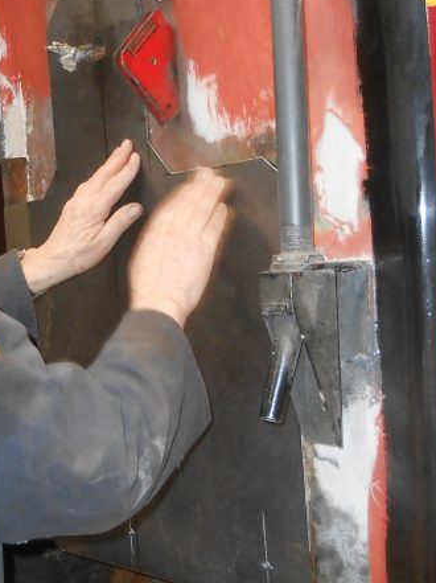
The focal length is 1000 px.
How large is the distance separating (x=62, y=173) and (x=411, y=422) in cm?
88

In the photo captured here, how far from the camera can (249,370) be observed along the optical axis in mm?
1533

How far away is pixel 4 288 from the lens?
1750mm

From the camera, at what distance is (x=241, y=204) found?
1496 millimetres

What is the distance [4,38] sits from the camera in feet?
6.56

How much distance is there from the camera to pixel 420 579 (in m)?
1.34

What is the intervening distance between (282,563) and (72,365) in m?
0.51

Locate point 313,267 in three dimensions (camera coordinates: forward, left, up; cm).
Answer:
(135, -13, 3)

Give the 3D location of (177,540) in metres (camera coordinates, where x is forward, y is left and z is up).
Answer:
(1.69, 0.07, -0.42)

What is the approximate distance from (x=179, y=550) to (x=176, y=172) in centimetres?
63

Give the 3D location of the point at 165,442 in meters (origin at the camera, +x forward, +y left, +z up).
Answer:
(1.26, 0.07, -0.19)

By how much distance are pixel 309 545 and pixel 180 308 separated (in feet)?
1.29

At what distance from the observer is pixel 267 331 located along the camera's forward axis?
58.3 inches

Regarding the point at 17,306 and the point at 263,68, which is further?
the point at 17,306

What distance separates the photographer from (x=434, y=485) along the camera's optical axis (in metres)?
1.32

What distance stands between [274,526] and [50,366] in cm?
51

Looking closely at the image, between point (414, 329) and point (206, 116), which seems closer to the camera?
point (414, 329)

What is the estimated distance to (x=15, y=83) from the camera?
199 centimetres

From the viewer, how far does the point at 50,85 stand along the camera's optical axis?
1.88m

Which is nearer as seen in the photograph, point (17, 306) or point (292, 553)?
point (292, 553)

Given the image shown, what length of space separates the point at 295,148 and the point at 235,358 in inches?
14.8
